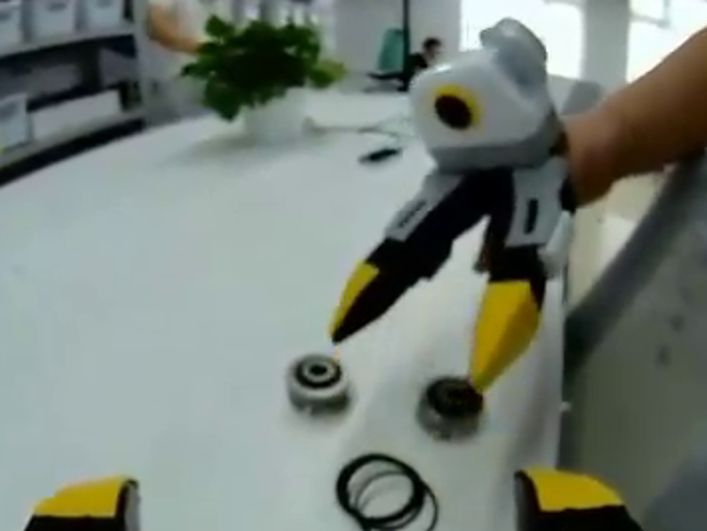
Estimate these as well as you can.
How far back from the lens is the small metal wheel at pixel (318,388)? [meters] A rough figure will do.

0.25 meters

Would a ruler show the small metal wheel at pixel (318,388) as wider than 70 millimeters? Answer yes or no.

no

